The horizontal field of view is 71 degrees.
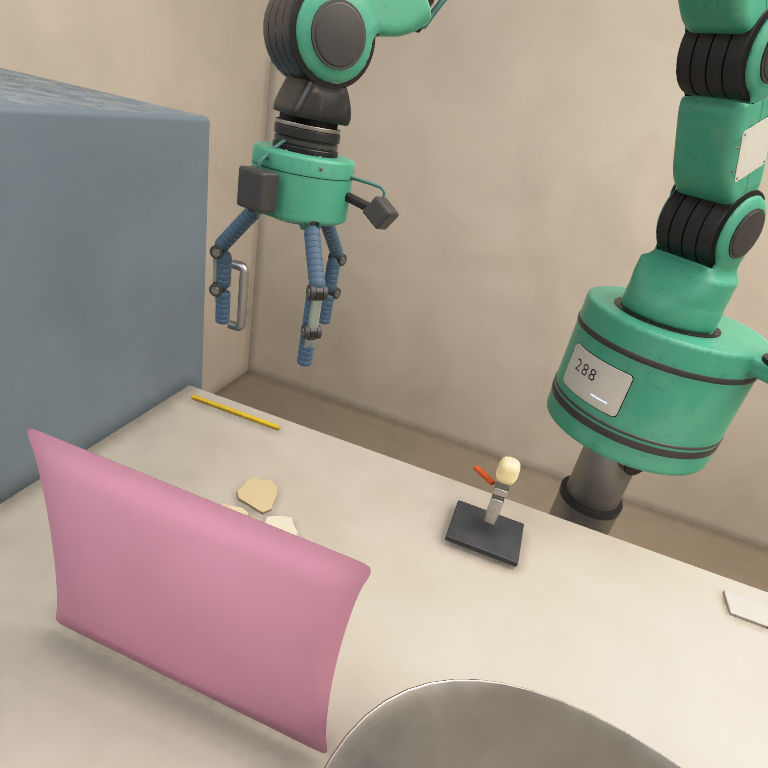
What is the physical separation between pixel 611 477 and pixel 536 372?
1311mm

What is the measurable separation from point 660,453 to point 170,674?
0.870 metres

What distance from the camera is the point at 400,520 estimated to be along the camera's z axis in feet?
3.209

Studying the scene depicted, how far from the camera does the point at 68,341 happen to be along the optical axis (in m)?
0.869

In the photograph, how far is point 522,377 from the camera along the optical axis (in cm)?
246.0

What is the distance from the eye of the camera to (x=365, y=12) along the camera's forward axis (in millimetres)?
455

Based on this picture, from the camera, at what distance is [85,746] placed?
0.577m

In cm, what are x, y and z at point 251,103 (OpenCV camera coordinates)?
(-55.1, -116.7, 222.9)

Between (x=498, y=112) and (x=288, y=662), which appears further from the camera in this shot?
(x=498, y=112)

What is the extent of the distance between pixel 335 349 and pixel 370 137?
0.998 meters

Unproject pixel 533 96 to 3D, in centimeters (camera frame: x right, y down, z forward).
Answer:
(56.0, -107.8, 200.8)

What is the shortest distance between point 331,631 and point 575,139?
2055 millimetres

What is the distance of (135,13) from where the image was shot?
1564mm

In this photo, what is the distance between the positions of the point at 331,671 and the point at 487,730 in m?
0.195

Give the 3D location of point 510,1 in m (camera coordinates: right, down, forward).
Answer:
(0.452, -1.368, 1.916)

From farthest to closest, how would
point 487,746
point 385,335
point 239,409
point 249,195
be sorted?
point 385,335
point 239,409
point 487,746
point 249,195

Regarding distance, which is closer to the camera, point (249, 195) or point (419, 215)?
point (249, 195)

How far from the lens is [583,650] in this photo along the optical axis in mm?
804

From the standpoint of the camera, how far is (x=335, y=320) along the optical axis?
265.4 centimetres

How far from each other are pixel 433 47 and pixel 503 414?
61.82 inches

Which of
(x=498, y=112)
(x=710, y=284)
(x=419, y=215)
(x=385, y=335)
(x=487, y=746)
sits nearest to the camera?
(x=487, y=746)

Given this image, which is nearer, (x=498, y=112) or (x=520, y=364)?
(x=498, y=112)

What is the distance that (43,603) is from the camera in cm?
71.0
